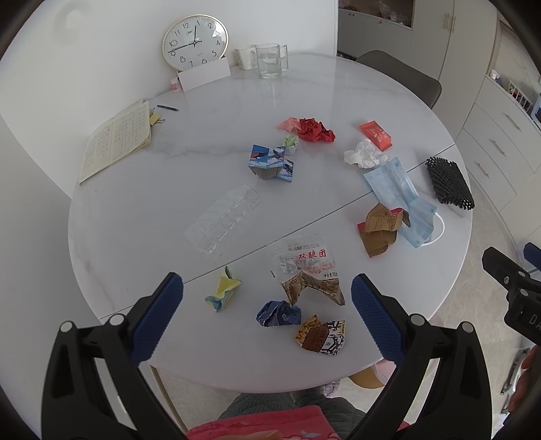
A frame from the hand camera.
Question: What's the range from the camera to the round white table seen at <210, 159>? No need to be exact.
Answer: The round white table seen at <210, 159> sits about 42 cm away.

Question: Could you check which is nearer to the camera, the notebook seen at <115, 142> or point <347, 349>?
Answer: Point <347, 349>.

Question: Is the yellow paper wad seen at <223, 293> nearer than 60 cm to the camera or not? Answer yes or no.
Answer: yes

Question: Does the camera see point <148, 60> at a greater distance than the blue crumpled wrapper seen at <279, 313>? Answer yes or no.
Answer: yes

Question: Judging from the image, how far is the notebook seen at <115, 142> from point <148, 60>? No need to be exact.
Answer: Looks like 37 cm.

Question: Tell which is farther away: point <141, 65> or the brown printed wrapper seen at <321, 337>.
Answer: The more distant is point <141, 65>.

